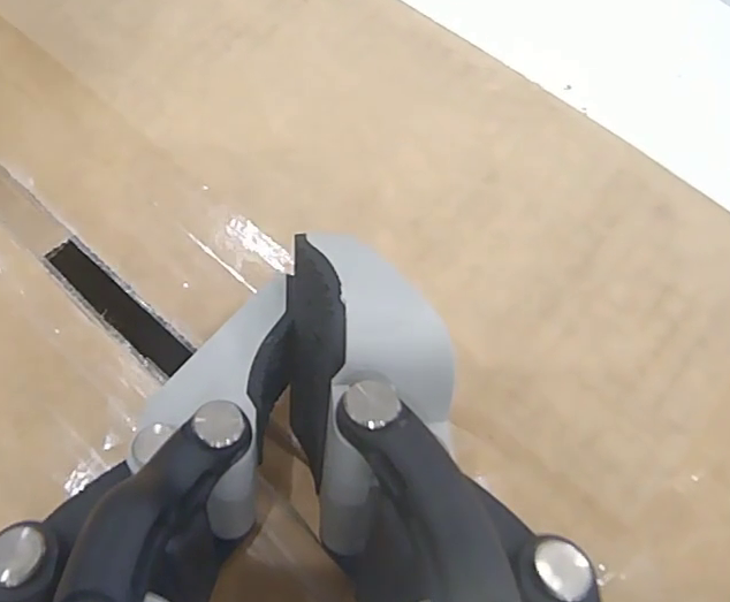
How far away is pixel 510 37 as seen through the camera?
37.8cm

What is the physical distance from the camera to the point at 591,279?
145 mm

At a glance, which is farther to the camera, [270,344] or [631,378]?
[631,378]

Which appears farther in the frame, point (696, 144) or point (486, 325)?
point (696, 144)

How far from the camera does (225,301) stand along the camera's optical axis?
0.132 m

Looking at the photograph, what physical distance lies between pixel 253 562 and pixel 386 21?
151mm

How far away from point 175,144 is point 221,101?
0.019m

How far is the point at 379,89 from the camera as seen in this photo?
15.7 cm

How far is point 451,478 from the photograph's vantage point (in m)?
0.080

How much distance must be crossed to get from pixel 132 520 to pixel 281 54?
0.133m

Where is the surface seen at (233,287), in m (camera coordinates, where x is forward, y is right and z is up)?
(0.133, -0.033, 0.003)

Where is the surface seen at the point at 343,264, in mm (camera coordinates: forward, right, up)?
(108, -5, 7)

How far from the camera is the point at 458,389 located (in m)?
0.134

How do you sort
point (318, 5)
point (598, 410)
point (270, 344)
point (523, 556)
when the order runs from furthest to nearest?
point (318, 5), point (598, 410), point (270, 344), point (523, 556)

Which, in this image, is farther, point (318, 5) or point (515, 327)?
point (318, 5)

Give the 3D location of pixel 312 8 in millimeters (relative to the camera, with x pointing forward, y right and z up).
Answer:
(162, -17, 88)

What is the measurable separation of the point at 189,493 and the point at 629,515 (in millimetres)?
100

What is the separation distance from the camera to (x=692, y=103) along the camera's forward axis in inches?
14.63

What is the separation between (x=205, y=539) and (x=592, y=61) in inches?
15.53

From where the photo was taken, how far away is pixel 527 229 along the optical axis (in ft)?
0.479

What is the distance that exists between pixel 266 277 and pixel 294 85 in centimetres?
5.9

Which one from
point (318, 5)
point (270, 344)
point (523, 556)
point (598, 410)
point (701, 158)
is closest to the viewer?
point (523, 556)

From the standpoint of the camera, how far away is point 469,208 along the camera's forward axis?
14.6 centimetres
